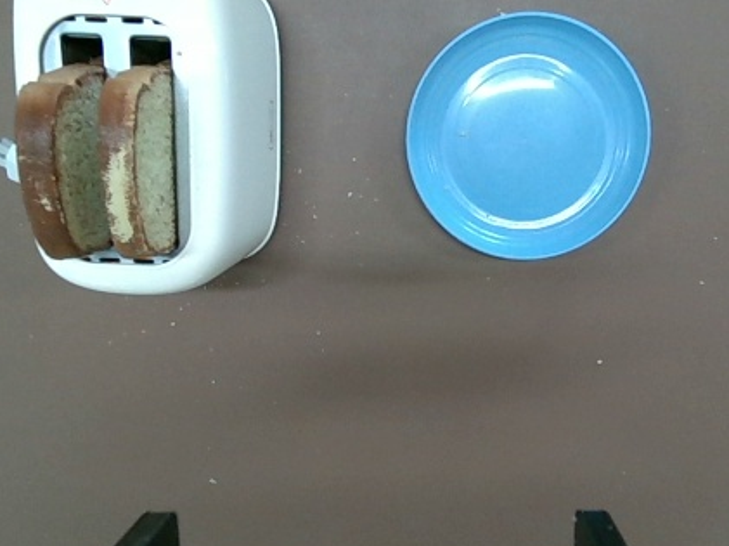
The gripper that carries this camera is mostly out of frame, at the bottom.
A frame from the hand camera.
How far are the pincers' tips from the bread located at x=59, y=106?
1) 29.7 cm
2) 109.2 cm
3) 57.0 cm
1
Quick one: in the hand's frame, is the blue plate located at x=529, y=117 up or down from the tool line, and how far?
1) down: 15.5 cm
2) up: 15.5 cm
2
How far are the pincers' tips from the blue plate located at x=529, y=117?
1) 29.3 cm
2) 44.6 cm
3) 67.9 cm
2
